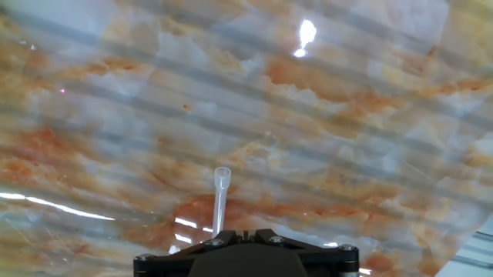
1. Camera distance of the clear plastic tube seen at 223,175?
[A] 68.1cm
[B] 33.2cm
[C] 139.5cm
B
